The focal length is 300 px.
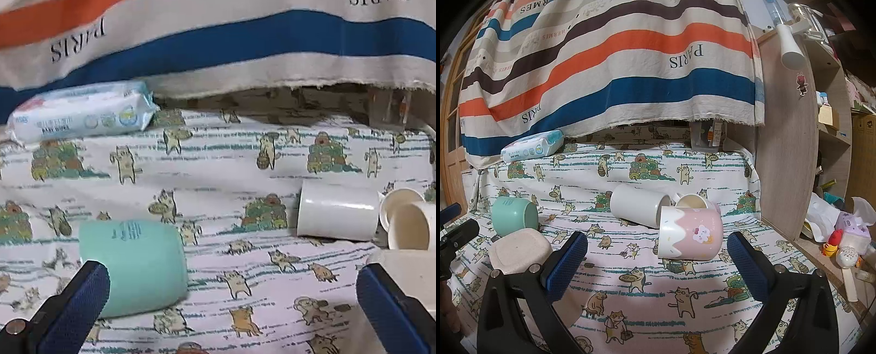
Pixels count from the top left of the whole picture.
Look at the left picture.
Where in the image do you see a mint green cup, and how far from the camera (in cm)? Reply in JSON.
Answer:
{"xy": [131, 265], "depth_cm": 22.4}

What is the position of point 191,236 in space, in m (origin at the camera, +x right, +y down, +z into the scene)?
(-0.039, 0.086, 0.419)

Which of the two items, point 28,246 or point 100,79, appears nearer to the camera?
point 28,246

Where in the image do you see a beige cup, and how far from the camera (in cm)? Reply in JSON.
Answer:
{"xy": [418, 290], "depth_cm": 11.6}

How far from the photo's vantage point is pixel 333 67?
39.5cm

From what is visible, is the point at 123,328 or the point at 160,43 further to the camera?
the point at 160,43

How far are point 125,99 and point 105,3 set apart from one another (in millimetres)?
188

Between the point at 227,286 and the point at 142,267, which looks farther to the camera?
the point at 227,286

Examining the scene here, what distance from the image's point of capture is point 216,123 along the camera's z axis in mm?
467

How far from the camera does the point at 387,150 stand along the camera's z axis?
0.464 meters

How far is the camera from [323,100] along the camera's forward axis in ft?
1.928

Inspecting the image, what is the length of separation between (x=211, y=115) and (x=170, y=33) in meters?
0.154

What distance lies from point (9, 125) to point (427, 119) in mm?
767

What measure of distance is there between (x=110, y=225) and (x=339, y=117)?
18.63 inches

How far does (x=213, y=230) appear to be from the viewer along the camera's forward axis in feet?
1.414

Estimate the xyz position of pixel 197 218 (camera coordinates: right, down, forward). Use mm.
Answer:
(-30, 60, 423)

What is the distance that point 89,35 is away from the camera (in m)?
0.404

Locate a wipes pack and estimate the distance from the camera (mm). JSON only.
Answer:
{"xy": [84, 117], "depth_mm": 350}

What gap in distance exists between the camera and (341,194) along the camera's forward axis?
0.375 meters

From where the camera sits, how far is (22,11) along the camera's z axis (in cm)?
32.2
